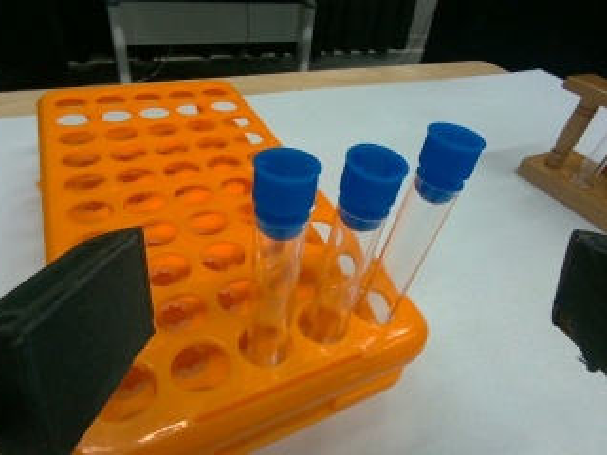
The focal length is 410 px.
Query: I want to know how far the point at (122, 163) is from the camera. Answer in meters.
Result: 0.212 meters
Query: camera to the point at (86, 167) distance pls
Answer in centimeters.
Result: 20.6 centimeters
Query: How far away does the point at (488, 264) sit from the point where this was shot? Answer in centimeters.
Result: 25.7 centimeters
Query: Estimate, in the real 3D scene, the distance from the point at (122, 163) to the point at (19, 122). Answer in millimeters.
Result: 174 millimeters
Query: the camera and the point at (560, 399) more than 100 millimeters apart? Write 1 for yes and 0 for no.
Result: 1
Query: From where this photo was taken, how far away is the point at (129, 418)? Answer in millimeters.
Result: 118 millimeters
